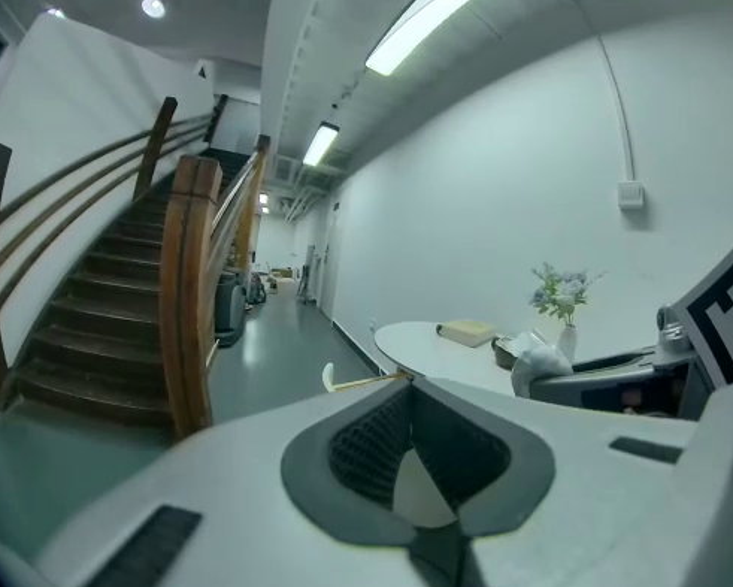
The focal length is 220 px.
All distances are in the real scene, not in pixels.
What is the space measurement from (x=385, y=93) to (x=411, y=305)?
1.95 meters

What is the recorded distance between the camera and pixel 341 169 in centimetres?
322.3

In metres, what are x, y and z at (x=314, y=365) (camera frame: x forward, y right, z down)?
(2.011, -0.473, 0.641)

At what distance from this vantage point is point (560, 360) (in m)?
0.13

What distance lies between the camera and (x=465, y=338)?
711 mm

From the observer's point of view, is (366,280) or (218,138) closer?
(366,280)

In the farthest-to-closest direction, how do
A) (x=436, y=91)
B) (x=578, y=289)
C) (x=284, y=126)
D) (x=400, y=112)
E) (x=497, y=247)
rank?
(x=284, y=126)
(x=400, y=112)
(x=436, y=91)
(x=497, y=247)
(x=578, y=289)

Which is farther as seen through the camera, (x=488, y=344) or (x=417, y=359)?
(x=488, y=344)

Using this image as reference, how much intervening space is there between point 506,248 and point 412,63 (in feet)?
5.46

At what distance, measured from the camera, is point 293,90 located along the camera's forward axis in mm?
1738

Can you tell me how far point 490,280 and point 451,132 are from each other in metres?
1.05

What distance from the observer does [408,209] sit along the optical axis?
5.332ft

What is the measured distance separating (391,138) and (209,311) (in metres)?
2.25

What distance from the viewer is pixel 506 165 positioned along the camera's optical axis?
855mm

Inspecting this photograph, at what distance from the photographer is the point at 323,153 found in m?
2.46

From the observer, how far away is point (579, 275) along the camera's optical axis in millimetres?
454

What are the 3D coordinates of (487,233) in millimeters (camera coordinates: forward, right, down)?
(976, 589, -291)

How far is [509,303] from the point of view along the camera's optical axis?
0.86 m

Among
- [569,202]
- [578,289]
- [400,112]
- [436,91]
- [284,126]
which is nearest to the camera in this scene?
[578,289]

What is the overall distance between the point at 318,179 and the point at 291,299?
2303 millimetres

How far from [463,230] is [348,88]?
1.83 meters

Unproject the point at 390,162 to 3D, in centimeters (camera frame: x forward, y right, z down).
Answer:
(194.6, 19.9, -126.4)

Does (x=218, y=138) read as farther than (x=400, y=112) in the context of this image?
Yes
